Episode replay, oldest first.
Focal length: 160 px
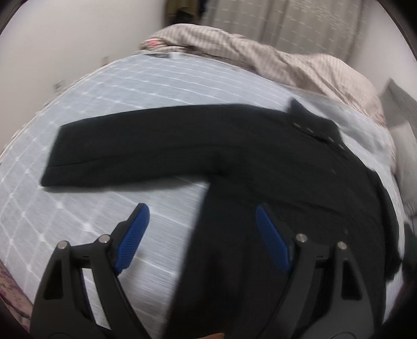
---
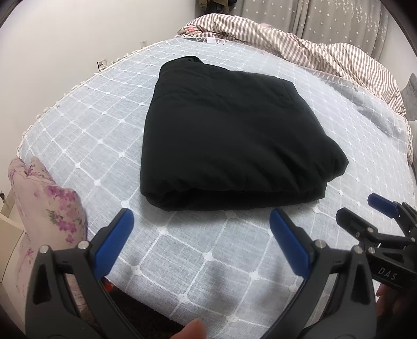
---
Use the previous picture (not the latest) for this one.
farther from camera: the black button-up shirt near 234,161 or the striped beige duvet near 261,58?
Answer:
The striped beige duvet
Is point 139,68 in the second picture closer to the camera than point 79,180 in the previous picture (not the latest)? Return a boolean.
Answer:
False
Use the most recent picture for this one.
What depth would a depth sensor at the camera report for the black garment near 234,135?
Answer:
Around 15.1 cm
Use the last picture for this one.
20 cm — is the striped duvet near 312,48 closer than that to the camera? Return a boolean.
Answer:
False
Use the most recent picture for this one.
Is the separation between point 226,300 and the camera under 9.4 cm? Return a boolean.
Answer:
False
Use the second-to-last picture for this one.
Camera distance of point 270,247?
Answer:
Around 8.2 cm
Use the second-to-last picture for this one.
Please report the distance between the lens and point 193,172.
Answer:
Around 22.9 cm
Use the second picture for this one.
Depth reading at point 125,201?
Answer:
Around 18.1 cm
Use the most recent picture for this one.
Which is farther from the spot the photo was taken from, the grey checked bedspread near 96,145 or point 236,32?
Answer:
Point 236,32
